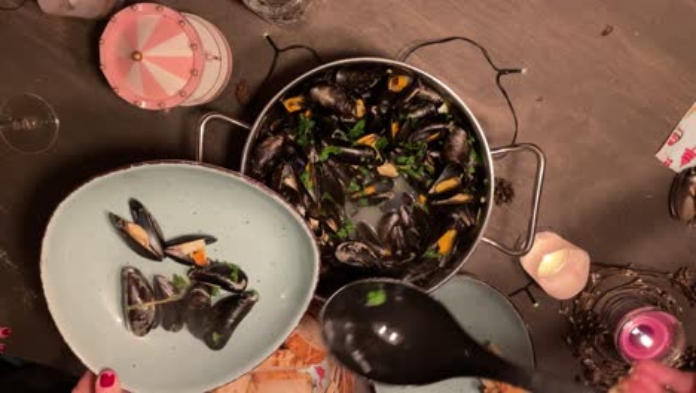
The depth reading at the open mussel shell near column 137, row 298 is 94.3 cm.
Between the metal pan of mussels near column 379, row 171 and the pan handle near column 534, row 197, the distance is 15.2 cm.
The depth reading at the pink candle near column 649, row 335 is 101.4 cm.
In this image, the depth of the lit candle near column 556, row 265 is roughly 103.6 cm.
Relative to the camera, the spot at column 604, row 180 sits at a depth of 104.1 cm.
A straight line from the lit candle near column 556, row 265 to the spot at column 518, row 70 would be 20.4 cm long.
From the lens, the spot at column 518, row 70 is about 102.5 cm away.
